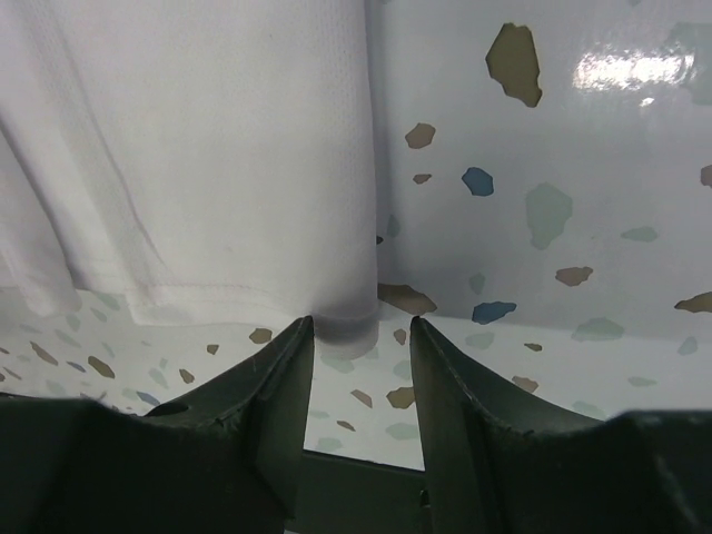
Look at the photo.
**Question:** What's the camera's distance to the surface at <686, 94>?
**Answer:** 0.096 m.

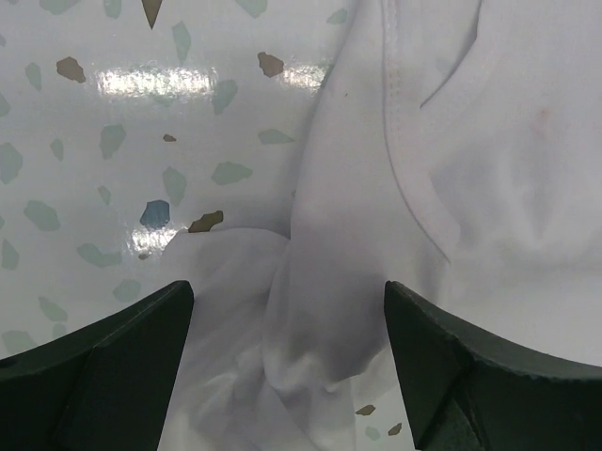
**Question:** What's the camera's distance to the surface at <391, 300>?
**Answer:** 0.134 m.

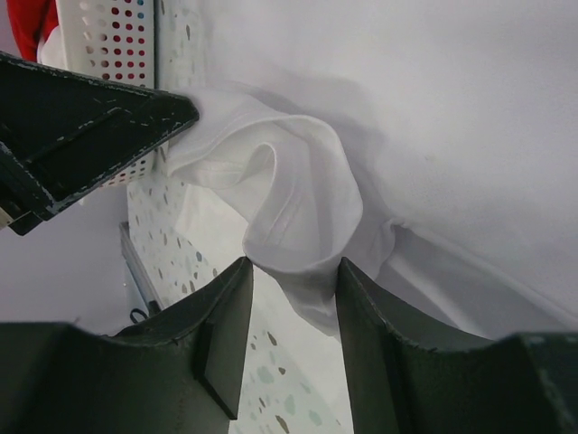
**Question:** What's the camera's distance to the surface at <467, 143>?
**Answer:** 0.129 m.

